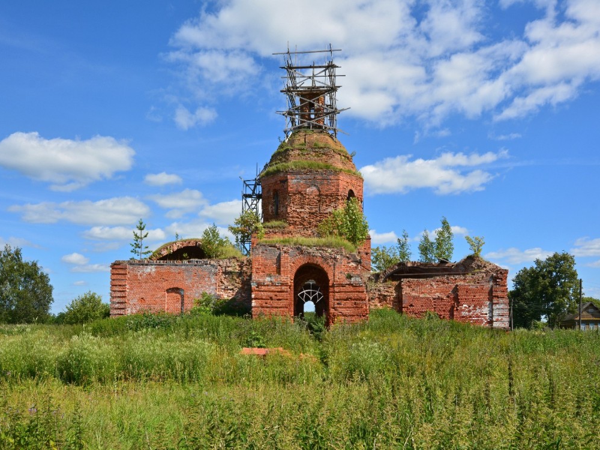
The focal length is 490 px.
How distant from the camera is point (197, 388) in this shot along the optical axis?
323 inches

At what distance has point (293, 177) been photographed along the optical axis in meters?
23.2

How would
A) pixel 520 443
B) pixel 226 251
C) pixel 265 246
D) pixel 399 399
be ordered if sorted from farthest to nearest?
pixel 226 251, pixel 265 246, pixel 399 399, pixel 520 443

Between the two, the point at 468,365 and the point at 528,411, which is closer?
the point at 528,411

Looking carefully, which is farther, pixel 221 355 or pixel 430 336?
pixel 430 336

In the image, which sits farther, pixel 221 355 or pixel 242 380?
pixel 221 355

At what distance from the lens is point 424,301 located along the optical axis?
18725 millimetres

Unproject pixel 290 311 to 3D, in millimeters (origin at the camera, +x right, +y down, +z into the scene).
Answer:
(-328, 2908, 16580)

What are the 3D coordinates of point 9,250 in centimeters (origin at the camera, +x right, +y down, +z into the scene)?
(-2557, 225, 4435)

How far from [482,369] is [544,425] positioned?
3646 mm

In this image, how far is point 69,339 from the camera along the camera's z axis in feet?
42.4

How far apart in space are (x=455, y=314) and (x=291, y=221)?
8.36 meters

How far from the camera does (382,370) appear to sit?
9091 millimetres

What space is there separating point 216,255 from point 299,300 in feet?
13.0

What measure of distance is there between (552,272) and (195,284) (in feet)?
113

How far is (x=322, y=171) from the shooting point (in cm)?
2312

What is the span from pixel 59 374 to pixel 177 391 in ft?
8.70

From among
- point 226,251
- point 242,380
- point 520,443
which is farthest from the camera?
point 226,251

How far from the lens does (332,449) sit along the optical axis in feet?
15.5

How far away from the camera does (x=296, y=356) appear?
35.5ft

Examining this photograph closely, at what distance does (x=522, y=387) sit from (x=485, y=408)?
1063 mm

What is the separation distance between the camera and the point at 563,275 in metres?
41.2

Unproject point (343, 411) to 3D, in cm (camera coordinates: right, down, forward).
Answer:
(46, 199, 524)
